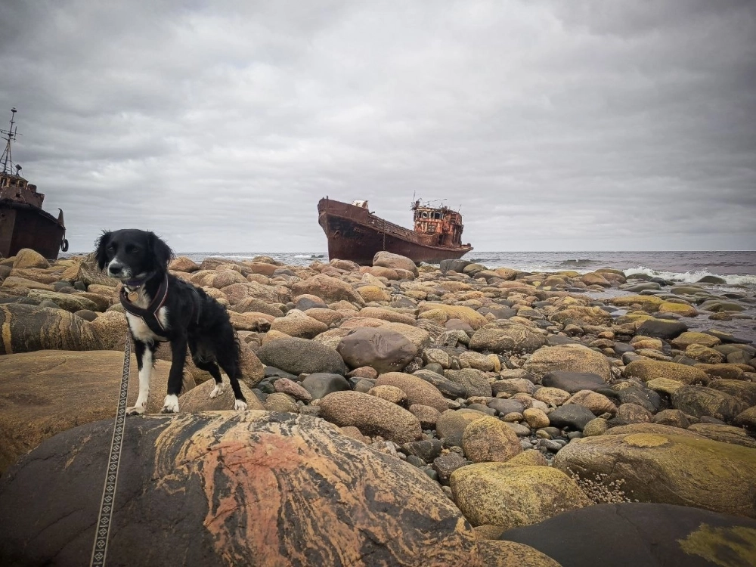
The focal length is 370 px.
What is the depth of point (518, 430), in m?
4.84
